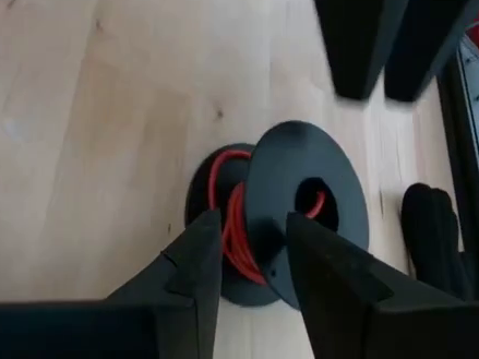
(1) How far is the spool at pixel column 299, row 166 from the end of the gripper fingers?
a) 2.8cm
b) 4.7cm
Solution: a
